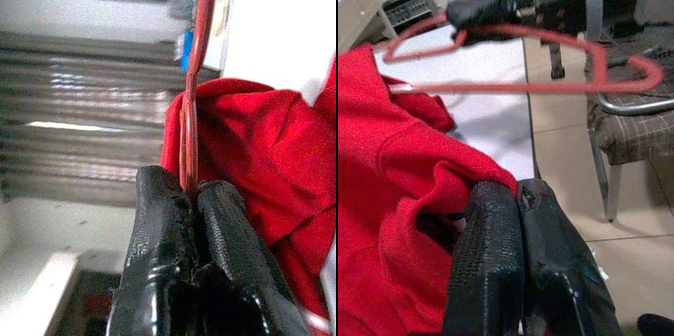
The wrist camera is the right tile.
what depth is the surface at 445,161 at
Tell me briefly.

9.6 centimetres, roughly.

Give me the depth of the surface at 653,134. Tell me briefly.

Looks like 68.0 centimetres.

Of the two, the surface at 364,118 and the surface at 662,224, which one is farther back? Tell me briefly.

the surface at 662,224

what's the real distance the surface at 364,118 to the surface at 596,228
Tell me briefly.

I get 93.5 centimetres.

The surface at 660,262 — depth? Tell me briefly.

Looks like 86.8 centimetres.

Work out how far the surface at 642,244 is from the camera's viewpoint. Tell me briefly.

Around 90.1 centimetres.

